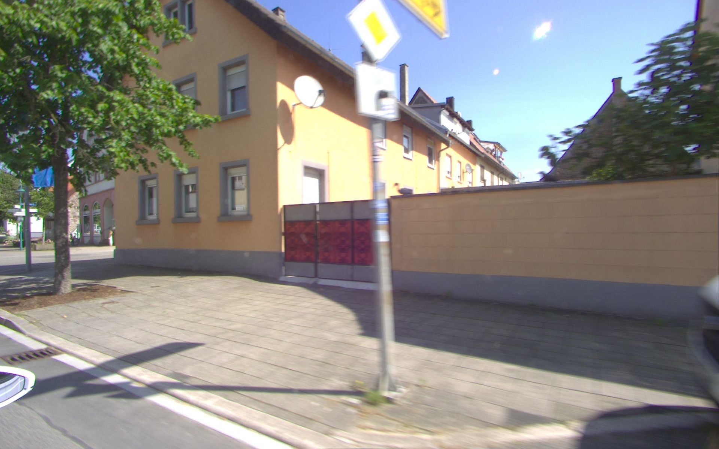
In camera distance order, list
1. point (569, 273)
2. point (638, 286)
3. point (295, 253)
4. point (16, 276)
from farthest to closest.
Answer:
point (16, 276) → point (295, 253) → point (569, 273) → point (638, 286)

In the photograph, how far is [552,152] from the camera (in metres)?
6.73

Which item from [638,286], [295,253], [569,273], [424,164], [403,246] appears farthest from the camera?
[424,164]

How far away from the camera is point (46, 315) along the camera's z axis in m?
5.98

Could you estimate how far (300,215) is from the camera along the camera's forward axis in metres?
9.48

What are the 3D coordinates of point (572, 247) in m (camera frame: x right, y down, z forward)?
(3.50, 0.26, 6.05)

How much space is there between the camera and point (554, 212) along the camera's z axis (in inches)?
243

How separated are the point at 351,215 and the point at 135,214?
915 cm

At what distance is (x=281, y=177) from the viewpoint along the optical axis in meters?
9.72

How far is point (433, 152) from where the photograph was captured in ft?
64.6

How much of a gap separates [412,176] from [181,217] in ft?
32.7

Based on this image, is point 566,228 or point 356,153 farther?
point 356,153

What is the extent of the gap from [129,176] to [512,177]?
3756cm

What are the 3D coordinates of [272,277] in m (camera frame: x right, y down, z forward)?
(-2.33, 1.17, 9.76)

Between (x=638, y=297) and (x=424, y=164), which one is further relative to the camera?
(x=424, y=164)

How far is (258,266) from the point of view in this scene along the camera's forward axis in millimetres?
10064

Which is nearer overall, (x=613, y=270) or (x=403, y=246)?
(x=613, y=270)

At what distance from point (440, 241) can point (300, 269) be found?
3.86 meters

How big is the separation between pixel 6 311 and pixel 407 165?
14.0 meters

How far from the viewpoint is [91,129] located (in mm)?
7526

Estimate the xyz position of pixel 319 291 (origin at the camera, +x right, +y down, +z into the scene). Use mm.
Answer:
(-854, 1229, 7790)

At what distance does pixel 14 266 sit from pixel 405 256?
15698 millimetres

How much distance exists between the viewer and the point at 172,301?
7107 mm
